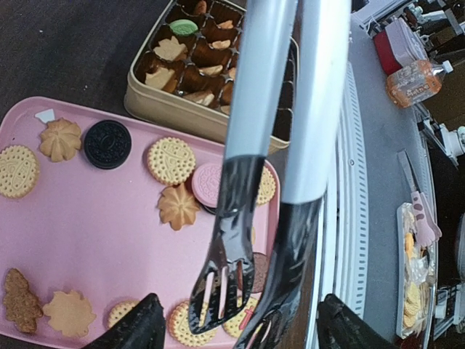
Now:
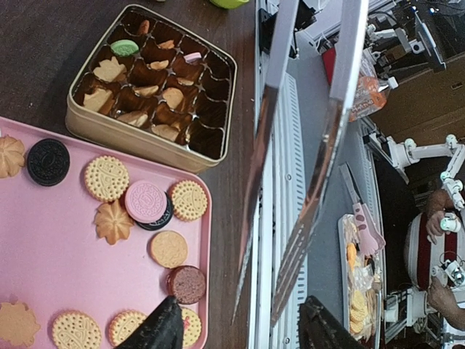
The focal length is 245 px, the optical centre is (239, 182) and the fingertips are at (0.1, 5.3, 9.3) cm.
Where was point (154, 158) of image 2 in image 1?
[221, 139]
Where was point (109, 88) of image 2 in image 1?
[171, 67]
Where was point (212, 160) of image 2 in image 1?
[283, 141]
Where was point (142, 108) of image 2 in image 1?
[206, 89]
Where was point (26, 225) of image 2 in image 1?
[83, 210]
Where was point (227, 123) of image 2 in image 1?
[294, 104]
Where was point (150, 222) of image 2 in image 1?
[217, 206]
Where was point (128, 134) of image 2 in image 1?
[196, 114]
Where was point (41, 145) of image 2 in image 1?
[100, 126]
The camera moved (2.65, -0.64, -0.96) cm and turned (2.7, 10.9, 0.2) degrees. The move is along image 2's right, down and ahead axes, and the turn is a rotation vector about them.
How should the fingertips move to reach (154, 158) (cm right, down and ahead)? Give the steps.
Match in image 1: (221, 139)
Lens distortion: too large to triangulate
Depth by eye ≈ 26.0 cm
Right of the camera ≈ -9.4 cm
Down from the camera ≈ -2.7 cm
From the fingertips = (right, down, depth) - fingertips = (-9.4, -2.7, 26.0) - (0.1, 5.3, 9.3) = (-9.5, -8.0, 16.7) cm
Would the fingertips close on that exact spot? no
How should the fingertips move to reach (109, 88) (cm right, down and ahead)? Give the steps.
Match in image 1: (171, 67)
Lens distortion: too large to triangulate
Depth by eye ≈ 21.8 cm
Right of the camera ≈ -13.5 cm
Down from the camera ≈ -9.7 cm
From the fingertips = (right, down, depth) - fingertips = (-13.5, -9.7, 21.8) - (0.1, 5.3, 9.3) = (-13.6, -15.0, 12.5) cm
Would the fingertips close on that exact spot? no
